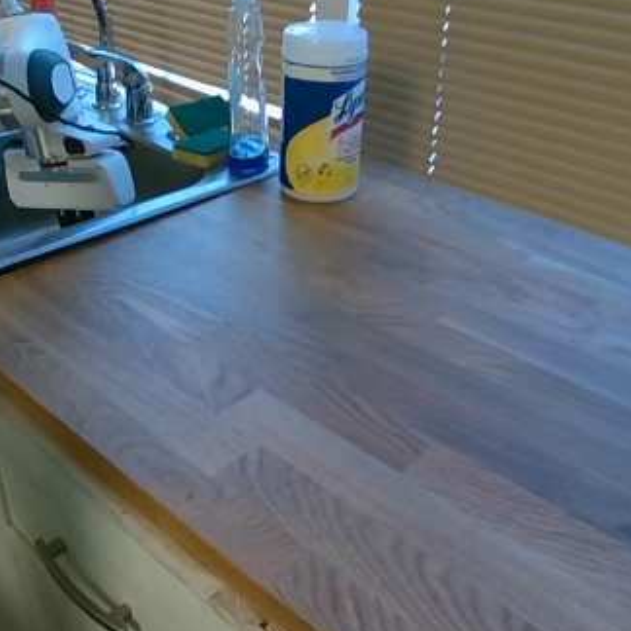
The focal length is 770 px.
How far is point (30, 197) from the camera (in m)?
1.075
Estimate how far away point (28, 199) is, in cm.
107.9
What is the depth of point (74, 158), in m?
0.992
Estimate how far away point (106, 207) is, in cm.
101.5
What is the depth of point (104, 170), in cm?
98.0
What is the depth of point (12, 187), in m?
1.083
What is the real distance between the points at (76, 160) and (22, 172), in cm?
11.9
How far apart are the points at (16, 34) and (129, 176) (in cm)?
21.5
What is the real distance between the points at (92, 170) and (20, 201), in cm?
15.4
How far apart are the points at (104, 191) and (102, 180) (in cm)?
1.6
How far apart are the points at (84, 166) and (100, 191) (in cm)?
3.8
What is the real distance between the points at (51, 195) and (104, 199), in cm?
9.2
